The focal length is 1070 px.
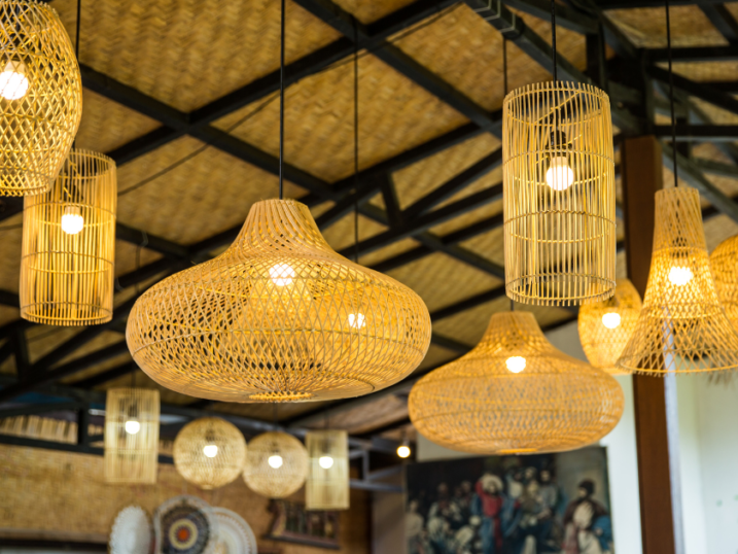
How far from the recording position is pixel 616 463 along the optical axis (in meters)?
11.4

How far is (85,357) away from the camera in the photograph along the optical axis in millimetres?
8913

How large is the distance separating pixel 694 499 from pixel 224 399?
415 inches

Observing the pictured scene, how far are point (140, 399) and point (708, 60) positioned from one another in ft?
15.5

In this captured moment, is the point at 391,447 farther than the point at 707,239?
Yes

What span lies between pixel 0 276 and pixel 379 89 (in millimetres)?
3201

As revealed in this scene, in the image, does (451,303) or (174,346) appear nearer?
(174,346)

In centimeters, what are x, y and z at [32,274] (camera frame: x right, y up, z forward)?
(-121, 1, 385)

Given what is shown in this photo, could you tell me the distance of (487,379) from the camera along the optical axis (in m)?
4.65

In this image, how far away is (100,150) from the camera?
627 cm

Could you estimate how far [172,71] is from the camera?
5.78 m

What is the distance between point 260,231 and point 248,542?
10.3 meters

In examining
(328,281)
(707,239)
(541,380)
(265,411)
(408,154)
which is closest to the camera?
(328,281)

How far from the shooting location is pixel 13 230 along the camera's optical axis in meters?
7.16

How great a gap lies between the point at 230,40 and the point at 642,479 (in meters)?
3.29

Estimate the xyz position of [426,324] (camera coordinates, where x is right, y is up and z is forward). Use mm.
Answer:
(166, -138, 3091)

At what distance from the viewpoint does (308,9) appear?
5420 mm

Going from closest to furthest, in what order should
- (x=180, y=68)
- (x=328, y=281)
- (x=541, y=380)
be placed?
(x=328, y=281) → (x=541, y=380) → (x=180, y=68)

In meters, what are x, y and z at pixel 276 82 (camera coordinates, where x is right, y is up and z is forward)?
(-0.51, 1.07, 5.93)

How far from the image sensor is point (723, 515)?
12810 millimetres

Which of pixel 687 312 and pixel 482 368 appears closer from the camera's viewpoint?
pixel 687 312

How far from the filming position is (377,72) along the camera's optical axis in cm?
632

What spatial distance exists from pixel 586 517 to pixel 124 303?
591 cm
